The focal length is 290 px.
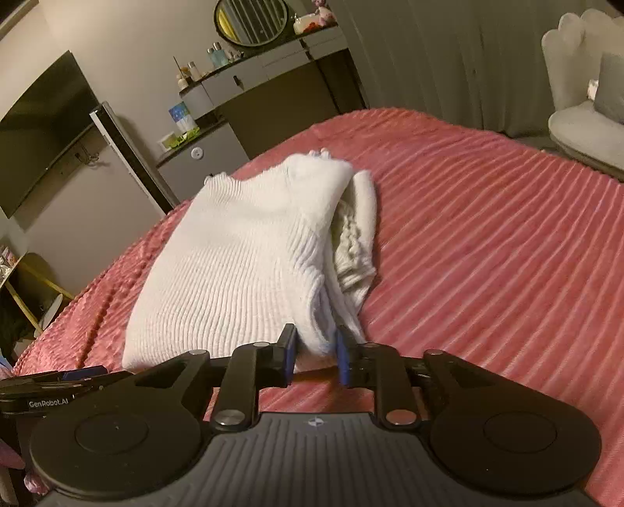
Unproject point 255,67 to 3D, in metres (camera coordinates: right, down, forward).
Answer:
(-0.273, -0.899, 1.084)

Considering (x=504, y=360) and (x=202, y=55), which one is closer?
(x=504, y=360)

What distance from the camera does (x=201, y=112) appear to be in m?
1.15

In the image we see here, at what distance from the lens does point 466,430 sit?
0.05 metres

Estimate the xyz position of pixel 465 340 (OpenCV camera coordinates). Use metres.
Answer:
(0.082, 0.042, 0.140)

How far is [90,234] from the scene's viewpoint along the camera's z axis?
1429 millimetres

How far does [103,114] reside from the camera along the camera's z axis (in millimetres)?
987

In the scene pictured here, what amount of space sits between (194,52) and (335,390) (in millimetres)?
1702

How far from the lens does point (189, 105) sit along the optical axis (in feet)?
3.90

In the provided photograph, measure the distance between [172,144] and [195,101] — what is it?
0.29 metres

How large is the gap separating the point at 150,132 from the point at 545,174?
1.68 meters

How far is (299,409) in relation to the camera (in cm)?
15.3

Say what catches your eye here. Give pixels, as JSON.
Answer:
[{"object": "TV", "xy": [42, 129]}, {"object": "round mirror", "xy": [251, 19]}]

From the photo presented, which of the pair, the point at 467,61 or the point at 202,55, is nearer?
the point at 467,61

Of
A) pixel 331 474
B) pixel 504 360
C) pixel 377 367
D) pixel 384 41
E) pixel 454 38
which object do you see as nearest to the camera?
pixel 331 474

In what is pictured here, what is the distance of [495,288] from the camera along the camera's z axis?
0.15 meters

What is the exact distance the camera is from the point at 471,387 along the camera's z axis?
0.07m

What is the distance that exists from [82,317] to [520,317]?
22.99 inches
